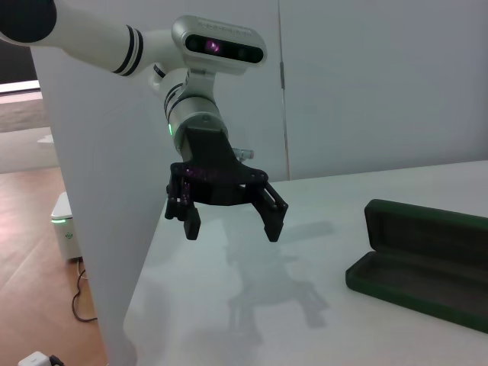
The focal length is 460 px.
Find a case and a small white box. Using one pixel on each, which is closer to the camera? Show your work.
Case: at (425, 267), depth ≈ 51.2 cm
Small white box: at (62, 217), depth ≈ 212.9 cm
Depths: 51.2 < 212.9
Closer: case
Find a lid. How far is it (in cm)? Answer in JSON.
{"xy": [402, 228], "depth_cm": 52.1}
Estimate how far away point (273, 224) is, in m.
0.430
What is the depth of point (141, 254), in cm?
90.8
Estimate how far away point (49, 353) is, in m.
1.604
